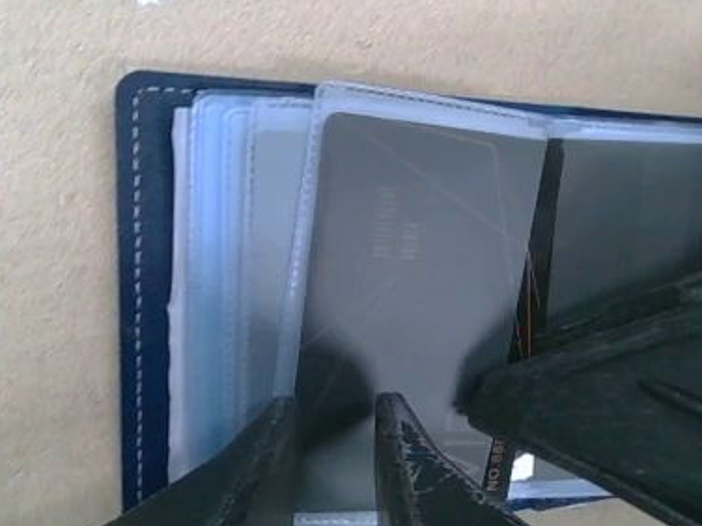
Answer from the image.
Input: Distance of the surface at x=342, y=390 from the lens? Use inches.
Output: Roughly 6.1 inches
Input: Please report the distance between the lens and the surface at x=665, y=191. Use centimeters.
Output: Roughly 17.3 centimeters
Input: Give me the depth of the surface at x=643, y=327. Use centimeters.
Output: Roughly 14.4 centimeters
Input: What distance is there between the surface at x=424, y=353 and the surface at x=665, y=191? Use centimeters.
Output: Roughly 7.2 centimeters
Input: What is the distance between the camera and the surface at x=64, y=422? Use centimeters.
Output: Roughly 14.6 centimeters
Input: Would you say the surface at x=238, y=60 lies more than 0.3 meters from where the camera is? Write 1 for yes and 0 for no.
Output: 0
